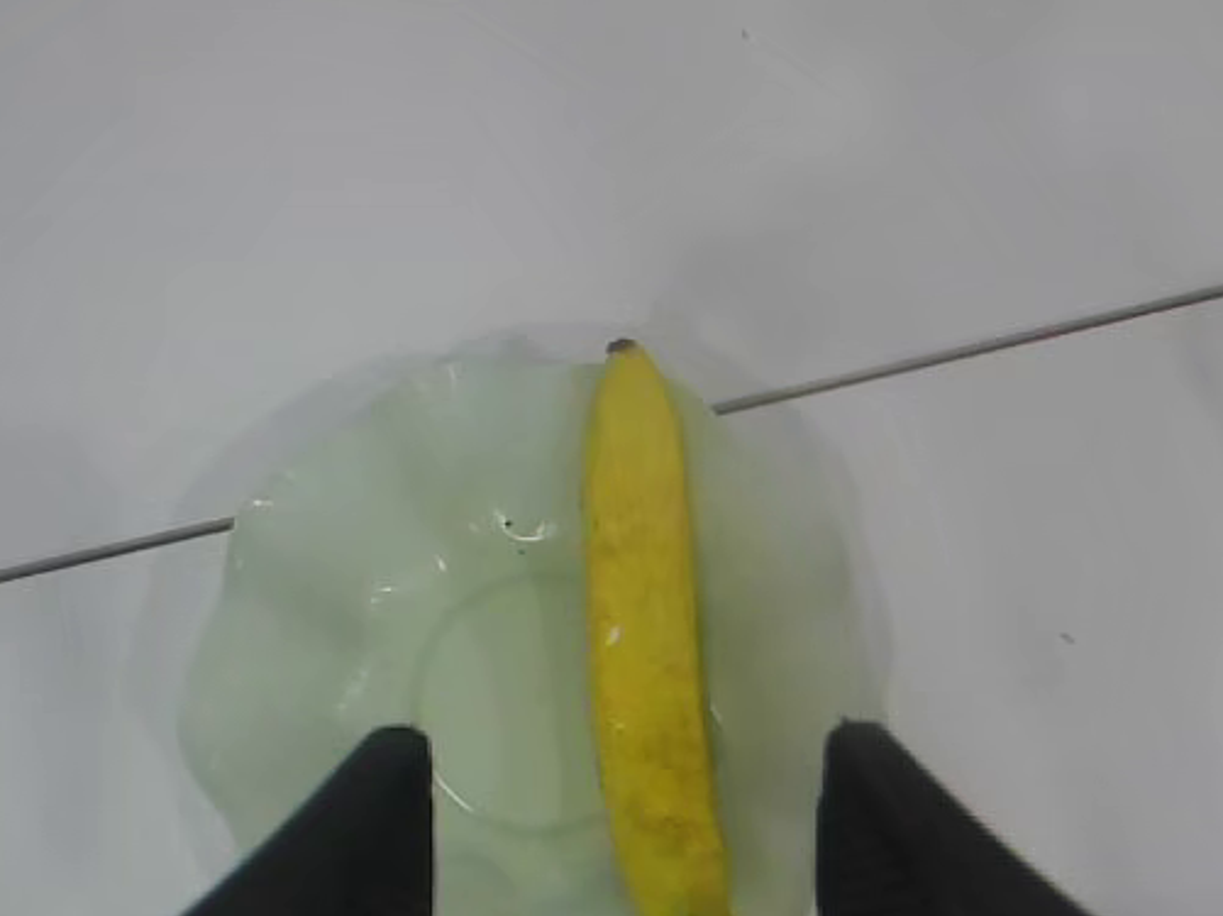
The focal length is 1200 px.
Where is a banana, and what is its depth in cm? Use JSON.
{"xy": [652, 658], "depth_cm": 39.2}
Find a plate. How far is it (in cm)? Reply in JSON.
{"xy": [316, 685], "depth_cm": 40.4}
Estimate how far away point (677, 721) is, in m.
0.390
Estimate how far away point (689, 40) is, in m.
0.523
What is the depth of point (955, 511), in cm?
45.4
